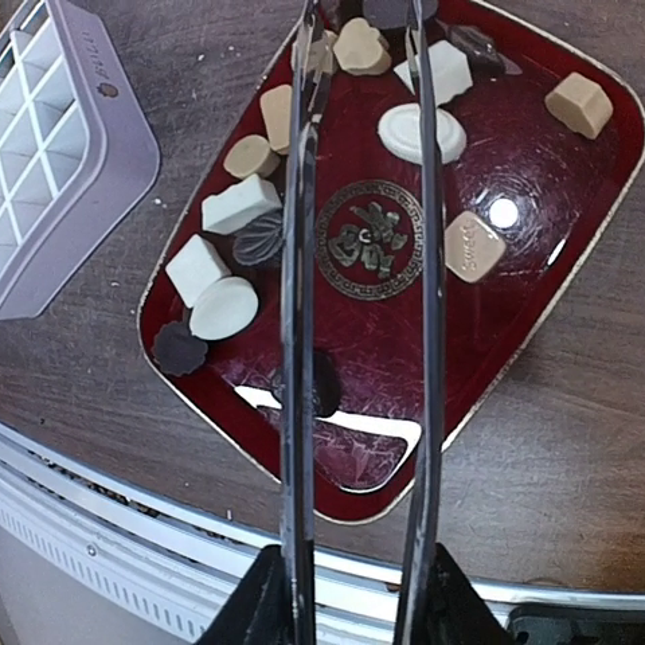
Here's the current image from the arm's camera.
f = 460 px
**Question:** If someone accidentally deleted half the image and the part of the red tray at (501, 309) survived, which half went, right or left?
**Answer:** Left

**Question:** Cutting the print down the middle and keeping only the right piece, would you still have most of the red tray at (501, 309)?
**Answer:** Yes

